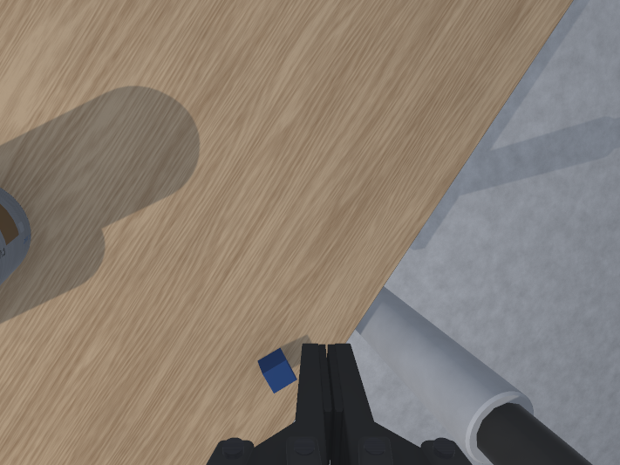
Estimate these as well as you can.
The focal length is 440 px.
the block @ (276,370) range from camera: 36.4 cm
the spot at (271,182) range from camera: 34.6 cm
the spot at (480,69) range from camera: 37.9 cm
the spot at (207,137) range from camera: 32.2 cm
